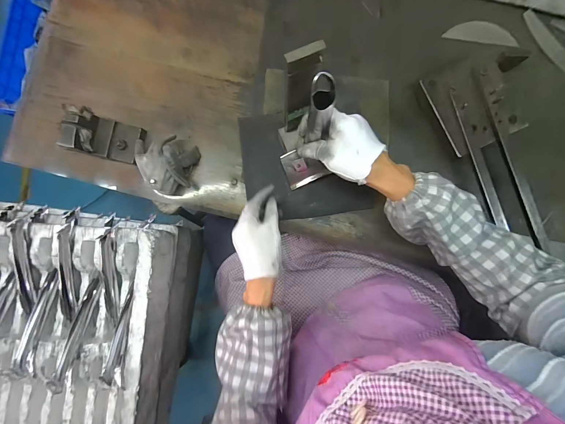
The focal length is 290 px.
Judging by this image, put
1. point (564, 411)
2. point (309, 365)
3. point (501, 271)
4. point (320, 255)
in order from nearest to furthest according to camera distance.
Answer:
point (564, 411) → point (501, 271) → point (309, 365) → point (320, 255)

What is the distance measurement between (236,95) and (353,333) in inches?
16.90

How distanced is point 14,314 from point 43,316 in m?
0.07

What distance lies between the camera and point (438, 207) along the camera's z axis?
33.3 centimetres

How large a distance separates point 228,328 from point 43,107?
49.9 cm

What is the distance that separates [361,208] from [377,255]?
0.12 metres

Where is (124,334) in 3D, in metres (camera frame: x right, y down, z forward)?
(-0.236, 0.184, 0.430)

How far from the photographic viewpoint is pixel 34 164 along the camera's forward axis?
0.51 metres

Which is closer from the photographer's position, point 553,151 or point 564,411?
point 564,411

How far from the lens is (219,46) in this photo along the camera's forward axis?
1.693 feet

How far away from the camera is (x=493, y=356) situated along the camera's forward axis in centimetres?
24.9

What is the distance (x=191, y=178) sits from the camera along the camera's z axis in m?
0.50

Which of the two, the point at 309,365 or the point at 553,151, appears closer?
the point at 309,365

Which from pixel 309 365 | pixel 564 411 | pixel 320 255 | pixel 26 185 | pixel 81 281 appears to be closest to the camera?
pixel 564 411

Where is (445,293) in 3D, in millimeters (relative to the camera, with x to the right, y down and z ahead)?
(288, 144, 509)

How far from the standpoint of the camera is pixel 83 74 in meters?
0.52

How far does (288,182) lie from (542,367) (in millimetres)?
356

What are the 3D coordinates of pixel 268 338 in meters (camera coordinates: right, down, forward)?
(-0.017, 0.154, 0.352)

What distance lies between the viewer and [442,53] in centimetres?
47.4

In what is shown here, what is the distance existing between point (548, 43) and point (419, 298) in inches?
19.19

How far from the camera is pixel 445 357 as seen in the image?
25.9 cm

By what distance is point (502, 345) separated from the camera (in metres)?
0.26
